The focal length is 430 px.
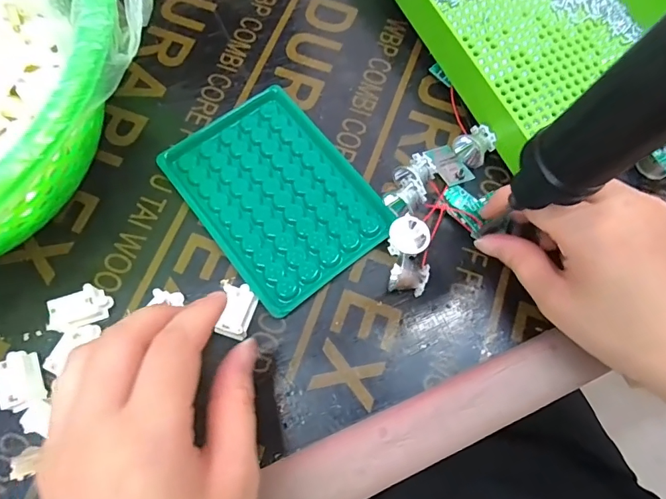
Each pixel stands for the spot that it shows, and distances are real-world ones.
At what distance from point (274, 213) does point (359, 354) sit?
9.7 centimetres

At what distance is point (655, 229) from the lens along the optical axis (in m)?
0.196

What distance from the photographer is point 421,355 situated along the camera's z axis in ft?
0.799

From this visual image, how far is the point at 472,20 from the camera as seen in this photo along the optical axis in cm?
30.4

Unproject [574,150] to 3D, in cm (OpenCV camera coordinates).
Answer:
(9.3, -3.8, 16.8)

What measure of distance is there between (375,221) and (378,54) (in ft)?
0.425

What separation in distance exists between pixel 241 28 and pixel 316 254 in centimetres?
18.0

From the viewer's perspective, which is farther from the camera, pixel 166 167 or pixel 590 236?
pixel 166 167

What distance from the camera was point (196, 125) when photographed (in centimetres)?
28.6

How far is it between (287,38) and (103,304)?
0.713 ft

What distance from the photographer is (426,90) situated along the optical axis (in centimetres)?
29.9

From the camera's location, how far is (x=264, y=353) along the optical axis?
0.241m

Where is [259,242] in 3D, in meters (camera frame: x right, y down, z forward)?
(-0.044, -0.004, 0.258)

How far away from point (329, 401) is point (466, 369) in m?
0.078

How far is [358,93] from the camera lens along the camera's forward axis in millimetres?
298

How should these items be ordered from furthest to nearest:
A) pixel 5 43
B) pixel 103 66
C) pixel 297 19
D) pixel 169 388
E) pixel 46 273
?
pixel 297 19 → pixel 46 273 → pixel 5 43 → pixel 103 66 → pixel 169 388

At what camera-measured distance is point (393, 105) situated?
0.969 ft

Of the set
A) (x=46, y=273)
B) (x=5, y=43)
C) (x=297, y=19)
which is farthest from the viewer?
(x=297, y=19)

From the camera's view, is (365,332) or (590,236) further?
(365,332)

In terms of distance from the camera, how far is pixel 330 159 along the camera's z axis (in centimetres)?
27.7

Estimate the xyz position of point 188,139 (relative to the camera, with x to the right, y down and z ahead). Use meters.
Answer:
(-0.093, -0.071, 0.279)

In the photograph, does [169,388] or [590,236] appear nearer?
[169,388]

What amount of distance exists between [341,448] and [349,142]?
0.184 m
